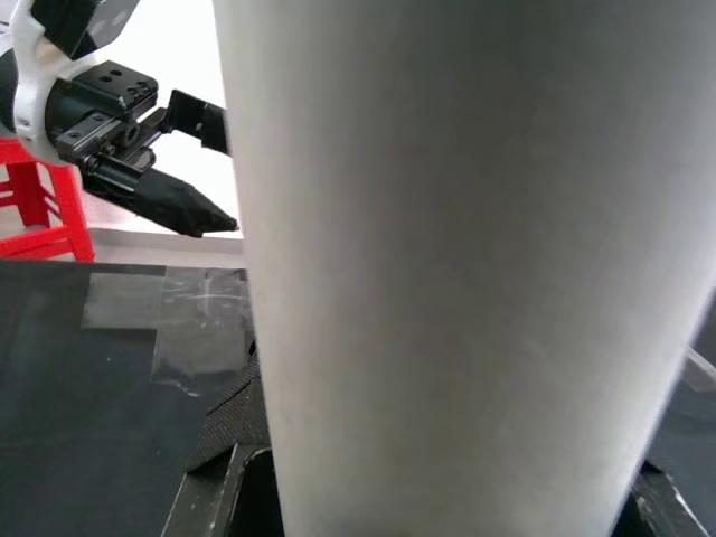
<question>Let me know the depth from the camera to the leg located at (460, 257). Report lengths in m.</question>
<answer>0.042</answer>
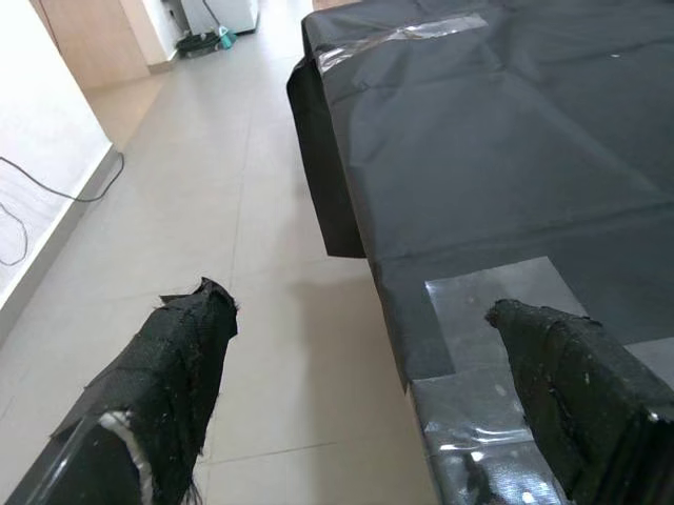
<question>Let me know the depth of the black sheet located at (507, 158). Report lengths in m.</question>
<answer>0.248</answer>
